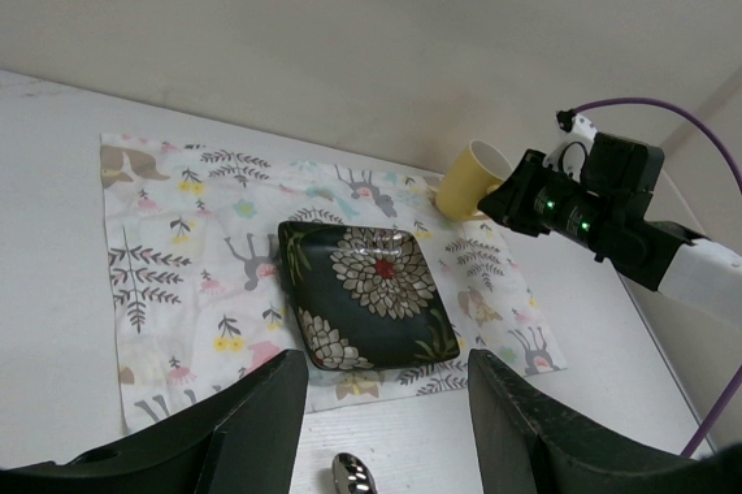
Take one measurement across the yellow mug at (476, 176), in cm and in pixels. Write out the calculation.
Physical span ≈ 11.7 cm
Opposite edges: (453, 219), (492, 147)
Span in pixels = sqrt((492 - 453)^2 + (219 - 147)^2) = 82 px
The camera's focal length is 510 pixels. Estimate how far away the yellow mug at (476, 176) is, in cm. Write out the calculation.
Distance = focal length * physical span / span in pixels = 510 * 11.7 / 82 = 72.8 cm
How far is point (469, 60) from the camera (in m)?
0.67
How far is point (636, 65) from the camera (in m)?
0.75
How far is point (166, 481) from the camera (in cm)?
6.4
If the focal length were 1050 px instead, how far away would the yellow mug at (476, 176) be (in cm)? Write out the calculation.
Distance = focal length * physical span / span in pixels = 1050 * 11.7 / 82 = 149.8 cm
